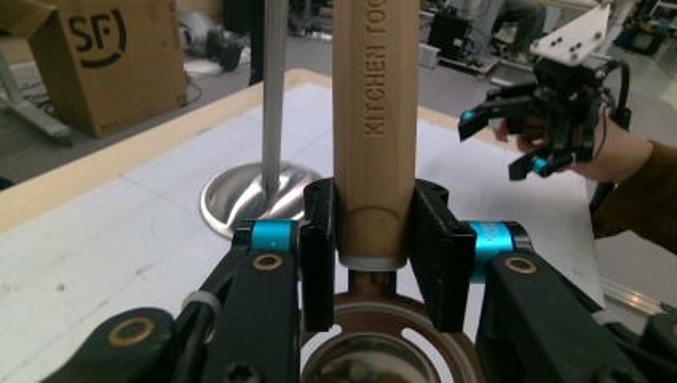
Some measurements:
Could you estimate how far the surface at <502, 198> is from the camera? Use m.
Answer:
0.454 m.
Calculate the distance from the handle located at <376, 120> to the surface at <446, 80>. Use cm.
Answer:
304.1 cm.
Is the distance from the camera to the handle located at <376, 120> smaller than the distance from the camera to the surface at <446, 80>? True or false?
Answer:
True.
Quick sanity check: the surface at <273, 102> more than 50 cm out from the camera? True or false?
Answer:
False.
